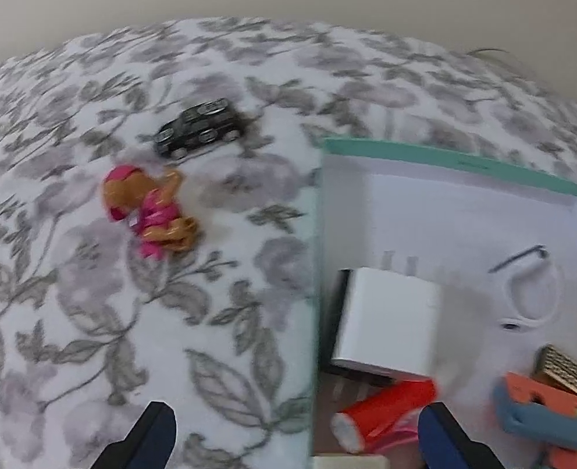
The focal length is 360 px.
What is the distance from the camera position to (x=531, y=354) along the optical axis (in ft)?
0.59

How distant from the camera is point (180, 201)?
0.817 ft

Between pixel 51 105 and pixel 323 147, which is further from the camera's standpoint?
pixel 51 105

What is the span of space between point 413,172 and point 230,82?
0.631ft

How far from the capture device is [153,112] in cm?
29.4

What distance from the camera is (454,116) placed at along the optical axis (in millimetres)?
300

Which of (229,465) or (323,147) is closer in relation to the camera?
(229,465)

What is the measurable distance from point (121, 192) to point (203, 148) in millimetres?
86

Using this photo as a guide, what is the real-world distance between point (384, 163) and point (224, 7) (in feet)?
1.19

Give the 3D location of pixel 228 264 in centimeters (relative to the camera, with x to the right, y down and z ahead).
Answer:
(-3.7, 1.8, 22.1)

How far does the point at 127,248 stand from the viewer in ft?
0.75

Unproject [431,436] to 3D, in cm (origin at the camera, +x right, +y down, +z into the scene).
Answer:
(4.4, 5.9, 8.9)

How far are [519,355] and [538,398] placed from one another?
0.04 meters

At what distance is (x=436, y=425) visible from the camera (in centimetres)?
8.8

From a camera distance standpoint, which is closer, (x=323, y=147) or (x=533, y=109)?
(x=323, y=147)

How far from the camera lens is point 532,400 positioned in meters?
0.14

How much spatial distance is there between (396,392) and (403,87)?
28.8cm

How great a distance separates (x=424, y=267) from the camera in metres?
0.21

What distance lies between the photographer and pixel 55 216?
25.0 centimetres

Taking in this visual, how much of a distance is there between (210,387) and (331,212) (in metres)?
0.13

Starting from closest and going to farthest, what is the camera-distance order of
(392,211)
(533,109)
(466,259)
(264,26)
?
1. (466,259)
2. (392,211)
3. (533,109)
4. (264,26)

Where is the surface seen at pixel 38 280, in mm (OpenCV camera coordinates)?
(-187, 24, 219)

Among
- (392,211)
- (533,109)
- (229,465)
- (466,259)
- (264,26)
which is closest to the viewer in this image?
(229,465)
